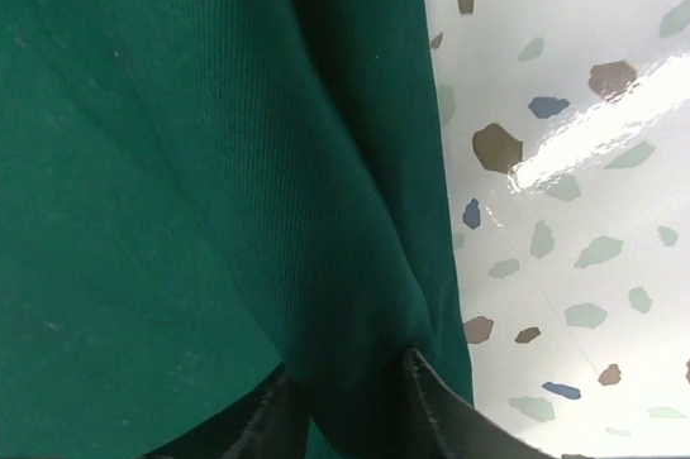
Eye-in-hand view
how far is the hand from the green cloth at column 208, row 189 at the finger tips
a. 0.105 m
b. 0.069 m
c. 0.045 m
b
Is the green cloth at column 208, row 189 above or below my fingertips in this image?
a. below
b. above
b
